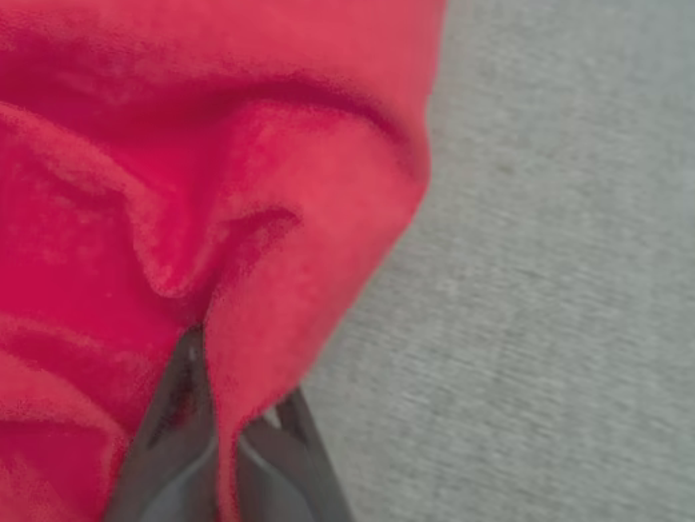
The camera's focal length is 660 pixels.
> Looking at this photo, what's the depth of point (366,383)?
I'd estimate 120 millimeters.
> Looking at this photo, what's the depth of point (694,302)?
I'd estimate 144 millimeters.
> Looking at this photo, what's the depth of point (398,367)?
I'd estimate 122 millimeters.
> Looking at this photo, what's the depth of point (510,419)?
I'd estimate 124 millimeters.
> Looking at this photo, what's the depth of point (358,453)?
I'd estimate 114 millimeters.
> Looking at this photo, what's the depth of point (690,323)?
I'd estimate 142 millimeters.
